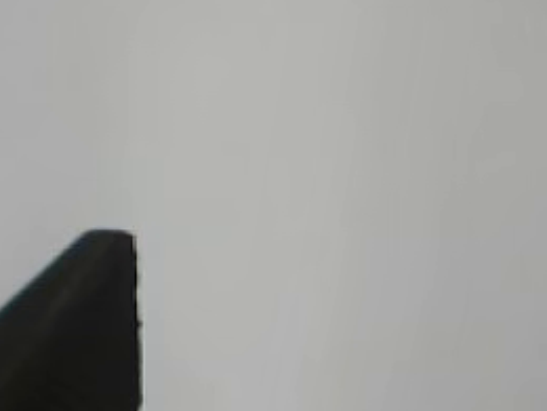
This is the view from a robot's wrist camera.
Operator: What's the camera's distance to pixel (312,395) in m? Round it.
Robot: 0.37
Operator: Which has the larger distance to the camera, pixel (545,258) or pixel (352,15)?
Robot: pixel (352,15)
Operator: Tell me the distance from the viewpoint to pixel (348,194). (Unit: m) Round it.
Robot: 0.40
Operator: How far does pixel (463,251) lie from the point of view of this shot in m? Round it.
Robot: 0.39
Operator: Could you estimate how far pixel (251,144) is from the camera in m? Round it.
Robot: 0.42
